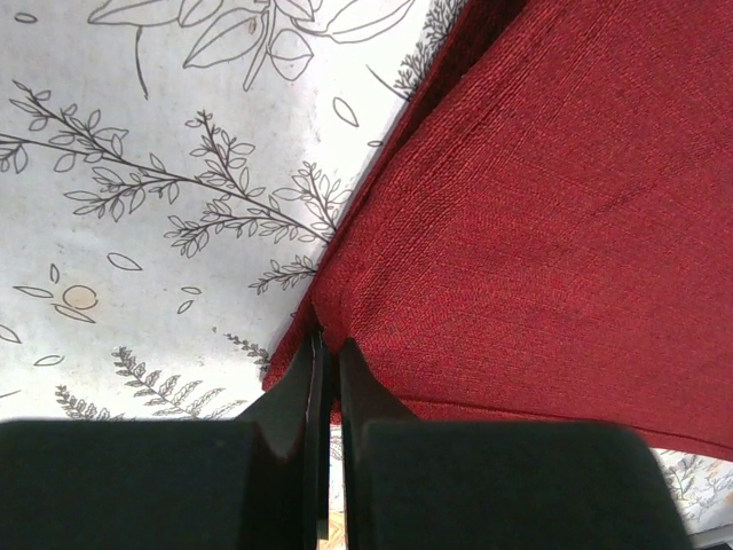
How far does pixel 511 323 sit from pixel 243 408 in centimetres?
9.6

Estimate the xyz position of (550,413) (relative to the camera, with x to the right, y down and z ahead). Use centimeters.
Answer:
(8.1, 6.1, 22.1)

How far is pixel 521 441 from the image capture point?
33 mm

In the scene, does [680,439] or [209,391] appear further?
[680,439]

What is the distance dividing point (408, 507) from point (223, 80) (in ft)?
0.30

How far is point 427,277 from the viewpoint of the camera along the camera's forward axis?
0.486 ft

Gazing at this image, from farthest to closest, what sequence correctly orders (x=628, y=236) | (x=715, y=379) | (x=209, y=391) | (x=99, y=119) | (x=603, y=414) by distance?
(x=715, y=379)
(x=603, y=414)
(x=628, y=236)
(x=209, y=391)
(x=99, y=119)

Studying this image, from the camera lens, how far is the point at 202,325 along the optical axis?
131 millimetres

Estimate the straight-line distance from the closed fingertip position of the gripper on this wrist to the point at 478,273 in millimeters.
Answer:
50

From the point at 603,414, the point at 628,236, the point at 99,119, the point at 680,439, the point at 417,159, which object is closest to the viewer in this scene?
the point at 99,119

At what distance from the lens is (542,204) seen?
14.8 cm

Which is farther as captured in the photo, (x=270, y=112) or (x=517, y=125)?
(x=517, y=125)

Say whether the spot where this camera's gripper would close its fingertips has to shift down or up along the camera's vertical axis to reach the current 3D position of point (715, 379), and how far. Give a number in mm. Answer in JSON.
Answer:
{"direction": "down", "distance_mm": 35}

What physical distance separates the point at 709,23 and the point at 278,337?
14.4 centimetres

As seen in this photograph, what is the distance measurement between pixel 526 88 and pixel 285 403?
95mm

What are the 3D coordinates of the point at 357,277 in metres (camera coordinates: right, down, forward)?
(-0.003, 0.001, 0.138)

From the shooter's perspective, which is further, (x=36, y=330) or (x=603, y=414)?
(x=603, y=414)

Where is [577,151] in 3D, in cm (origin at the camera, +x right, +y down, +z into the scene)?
(5.9, -3.5, 14.2)

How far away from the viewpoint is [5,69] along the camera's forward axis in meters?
0.08

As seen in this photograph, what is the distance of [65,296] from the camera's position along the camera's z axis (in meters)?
0.11

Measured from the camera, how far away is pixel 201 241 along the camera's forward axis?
117mm

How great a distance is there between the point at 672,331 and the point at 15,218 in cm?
24.3

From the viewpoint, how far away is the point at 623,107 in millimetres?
139

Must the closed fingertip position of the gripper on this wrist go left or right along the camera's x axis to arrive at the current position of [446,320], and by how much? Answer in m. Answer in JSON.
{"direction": "right", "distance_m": 0.036}

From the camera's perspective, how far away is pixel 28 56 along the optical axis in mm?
85

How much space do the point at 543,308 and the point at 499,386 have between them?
0.125 ft

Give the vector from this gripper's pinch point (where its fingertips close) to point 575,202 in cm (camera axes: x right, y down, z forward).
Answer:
(7.4, -4.2, 0.4)
